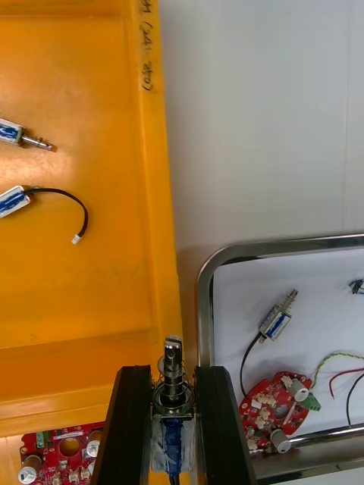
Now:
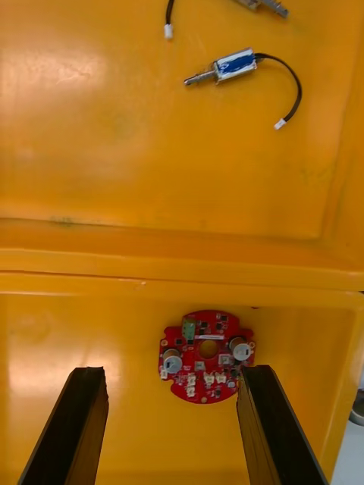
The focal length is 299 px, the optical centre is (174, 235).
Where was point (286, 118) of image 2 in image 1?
[80, 234]
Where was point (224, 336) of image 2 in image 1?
[82, 432]
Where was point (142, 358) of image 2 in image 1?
[10, 467]
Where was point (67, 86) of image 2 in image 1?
out of view
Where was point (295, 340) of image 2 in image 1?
hidden
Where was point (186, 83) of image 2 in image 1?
out of view
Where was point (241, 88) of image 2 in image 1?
[32, 214]
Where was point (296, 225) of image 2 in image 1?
[125, 320]
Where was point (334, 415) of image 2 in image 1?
out of view
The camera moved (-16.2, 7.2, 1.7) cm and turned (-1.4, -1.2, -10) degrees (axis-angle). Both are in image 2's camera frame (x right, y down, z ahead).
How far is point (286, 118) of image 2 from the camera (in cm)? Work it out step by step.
Same point in image 1: (80, 234)
Lens distortion: small
With the camera's turn undone = (80, 234) rotated by (1.4, 1.2, 10) degrees = (89, 211)
Disparity in x = 89 - 286 = -197 px
Pixels from centre = 89 - 174 = -85 px
Depth = (focal length · move right - pixels from centre · move ahead) / disparity = (299 · (-16.2) - (-85) · 1.7) / (-197) = (-4843.8 - (-144.5)) / (-197) = -4699.3 / (-197) = 23.9 cm
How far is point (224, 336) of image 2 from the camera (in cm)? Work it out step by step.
Same point in image 1: (82, 432)
Lens distortion: small
With the camera's turn undone = (82, 432) rotated by (1.4, 1.2, 10) degrees = (59, 402)
Disparity in x = 59 - 224 = -165 px
Pixels from centre = 59 - 174 = -115 px
Depth = (focal length · move right - pixels from centre · move ahead) / disparity = (299 · (-16.2) - (-115) · 1.7) / (-165) = (-4843.8 - (-195.5)) / (-165) = -4648.3 / (-165) = 28.2 cm
